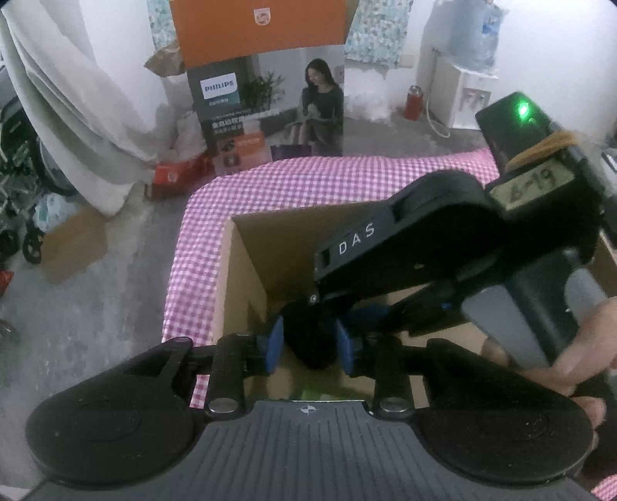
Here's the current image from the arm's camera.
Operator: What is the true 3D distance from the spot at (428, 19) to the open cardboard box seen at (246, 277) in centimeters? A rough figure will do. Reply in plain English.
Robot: The distance separating the spot at (428, 19) and the open cardboard box seen at (246, 277) is roughly 157 cm.
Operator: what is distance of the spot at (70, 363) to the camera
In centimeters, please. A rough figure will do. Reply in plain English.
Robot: The depth of the spot at (70, 363) is 65 cm.
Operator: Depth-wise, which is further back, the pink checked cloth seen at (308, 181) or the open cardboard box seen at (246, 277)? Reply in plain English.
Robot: Comparing the open cardboard box seen at (246, 277) and the pink checked cloth seen at (308, 181), the more distant object is the pink checked cloth.
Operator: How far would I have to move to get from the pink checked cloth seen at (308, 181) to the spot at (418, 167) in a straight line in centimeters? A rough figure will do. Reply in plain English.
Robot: distance from the pink checked cloth seen at (308, 181) to the spot at (418, 167) is roughly 15 cm
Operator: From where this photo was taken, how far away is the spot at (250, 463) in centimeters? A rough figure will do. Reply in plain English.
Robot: The distance from the camera to the spot at (250, 463) comes out to 4 cm.
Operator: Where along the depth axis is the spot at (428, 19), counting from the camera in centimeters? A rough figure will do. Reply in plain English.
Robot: Measured from the camera, the spot at (428, 19) is 99 cm away.
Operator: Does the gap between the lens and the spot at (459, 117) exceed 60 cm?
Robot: Yes.
